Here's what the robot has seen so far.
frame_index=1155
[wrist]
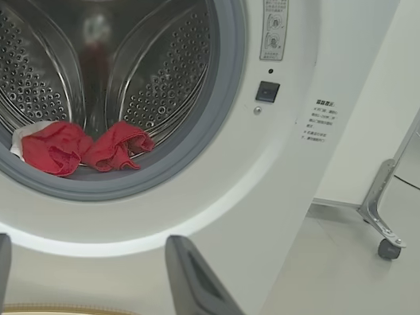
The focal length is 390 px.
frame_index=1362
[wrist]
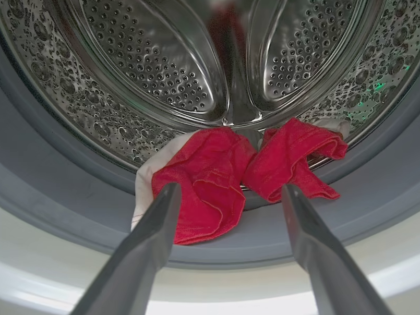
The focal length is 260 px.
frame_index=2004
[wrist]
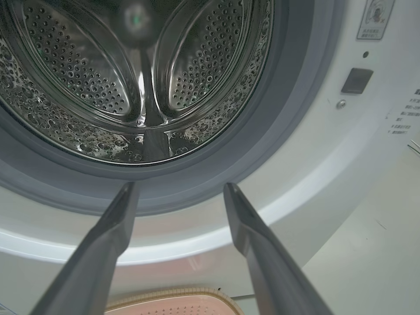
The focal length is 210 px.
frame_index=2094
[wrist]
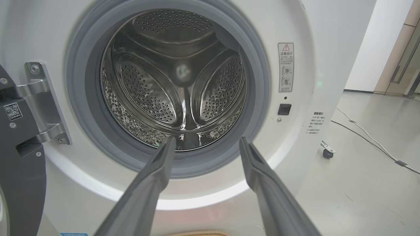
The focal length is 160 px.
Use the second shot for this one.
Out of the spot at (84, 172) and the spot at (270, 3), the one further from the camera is the spot at (270, 3).
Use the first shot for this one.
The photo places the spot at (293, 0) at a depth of 43.7cm.
